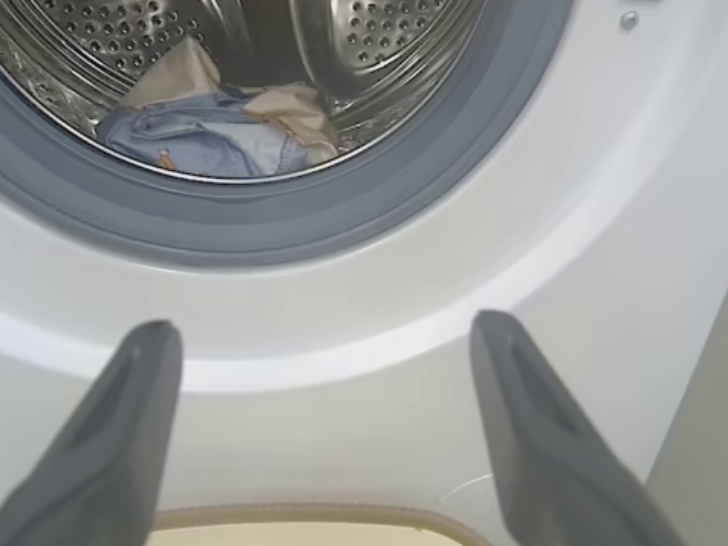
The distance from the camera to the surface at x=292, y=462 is 491 millimetres.
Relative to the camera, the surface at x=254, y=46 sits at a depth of 706 millimetres.
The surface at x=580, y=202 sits 416 millimetres from the camera.
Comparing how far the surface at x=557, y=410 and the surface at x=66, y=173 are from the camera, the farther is the surface at x=66, y=173.
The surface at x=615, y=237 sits 417 millimetres from the camera.
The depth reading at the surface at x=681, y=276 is 439 millimetres.
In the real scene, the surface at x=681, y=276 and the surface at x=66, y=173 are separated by 351 millimetres, point to point.
